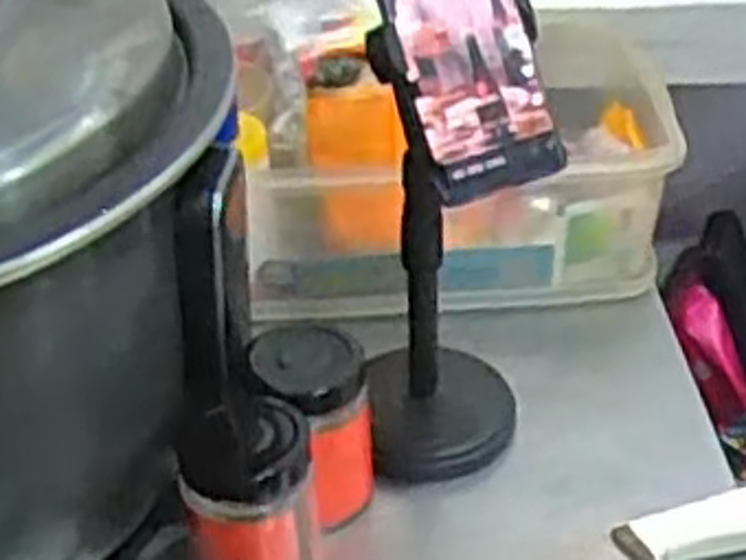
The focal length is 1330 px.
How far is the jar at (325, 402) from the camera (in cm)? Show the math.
Edges: (275, 325), (358, 516)
Real size: about 11.5 cm
Size in the image = sqrt((358 - 275)^2 + (516 - 325)^2) = 208 px
Depth = focal length * real size / size in the image = 1330 * 11.5 / 208 = 73.5 cm
